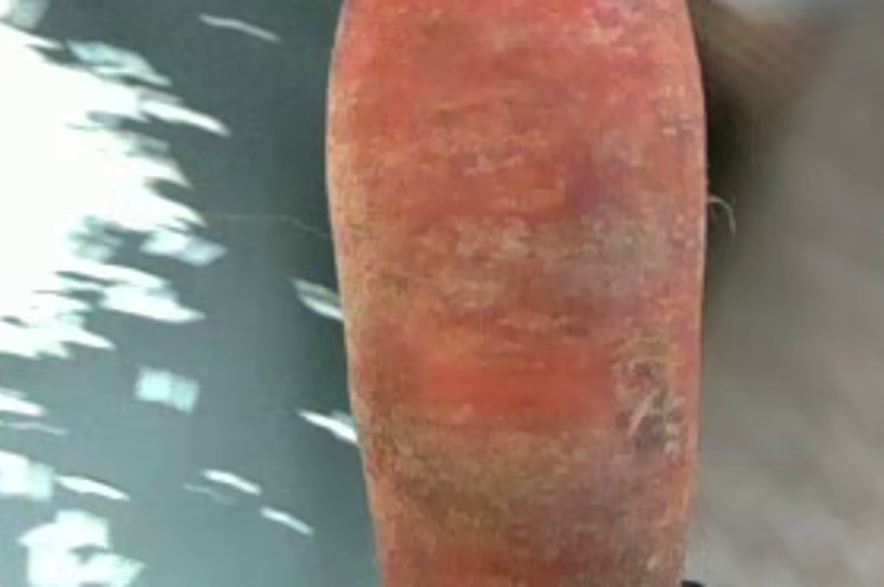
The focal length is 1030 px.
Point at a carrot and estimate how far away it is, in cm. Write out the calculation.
Location: (519, 102)
Endpoints: (352, 361), (696, 361)
Size in pixels = 696 - 352 = 344 px
True size ≈ 2.5 cm
Distance from the camera = focal length × true size / size in pixels = 1030 × 2.5 / 344 = 7.5 cm
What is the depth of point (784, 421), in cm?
22.2
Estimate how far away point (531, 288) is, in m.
0.070
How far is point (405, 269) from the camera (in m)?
0.071
